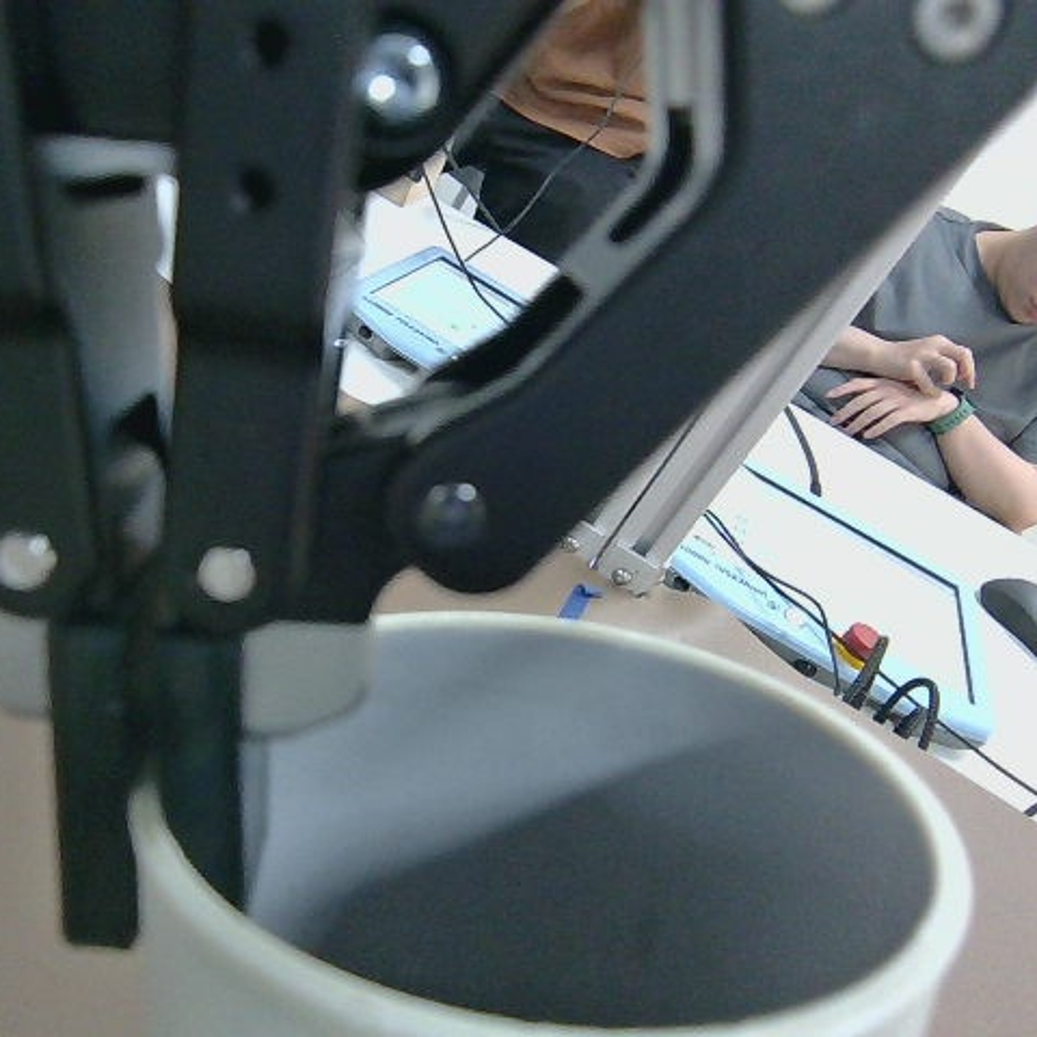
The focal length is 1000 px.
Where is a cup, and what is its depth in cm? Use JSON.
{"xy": [564, 826], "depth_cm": 15.1}
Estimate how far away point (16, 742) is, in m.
0.339
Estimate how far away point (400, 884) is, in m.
0.150
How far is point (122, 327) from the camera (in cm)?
9.3
